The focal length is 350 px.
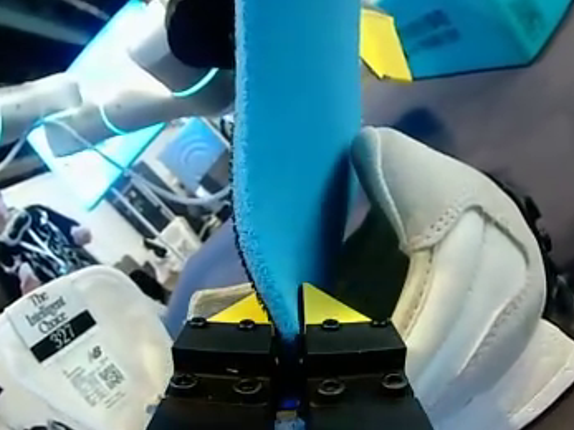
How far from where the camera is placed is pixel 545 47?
252 mm

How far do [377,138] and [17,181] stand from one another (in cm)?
489.5

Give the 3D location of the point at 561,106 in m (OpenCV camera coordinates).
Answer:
(0.209, -0.072, 0.194)

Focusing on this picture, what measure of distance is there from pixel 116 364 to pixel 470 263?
0.151 metres

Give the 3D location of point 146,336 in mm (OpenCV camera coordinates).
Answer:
(-64, 58, 146)

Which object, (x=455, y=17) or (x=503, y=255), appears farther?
(x=455, y=17)

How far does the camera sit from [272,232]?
96 mm

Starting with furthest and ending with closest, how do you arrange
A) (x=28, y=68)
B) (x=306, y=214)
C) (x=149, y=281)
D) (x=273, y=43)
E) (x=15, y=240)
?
1. (x=28, y=68)
2. (x=149, y=281)
3. (x=15, y=240)
4. (x=306, y=214)
5. (x=273, y=43)

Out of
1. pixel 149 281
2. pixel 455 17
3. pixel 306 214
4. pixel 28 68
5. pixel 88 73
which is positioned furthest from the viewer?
pixel 28 68

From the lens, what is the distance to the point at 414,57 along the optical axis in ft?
1.496

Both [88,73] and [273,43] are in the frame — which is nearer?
[273,43]

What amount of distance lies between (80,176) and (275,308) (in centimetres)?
199.8

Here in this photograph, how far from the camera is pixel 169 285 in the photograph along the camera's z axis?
13.027ft

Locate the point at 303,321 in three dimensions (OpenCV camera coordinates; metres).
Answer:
(0.005, 0.031, 0.097)

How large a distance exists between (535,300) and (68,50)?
6876mm

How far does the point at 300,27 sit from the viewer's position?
0.268 feet

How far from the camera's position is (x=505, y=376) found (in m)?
0.100

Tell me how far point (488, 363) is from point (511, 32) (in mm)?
312

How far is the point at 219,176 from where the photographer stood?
2571 millimetres

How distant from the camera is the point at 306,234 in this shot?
0.357ft

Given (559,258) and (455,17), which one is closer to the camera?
(559,258)

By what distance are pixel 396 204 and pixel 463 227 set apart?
0.022 m

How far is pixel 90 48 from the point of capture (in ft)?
4.800
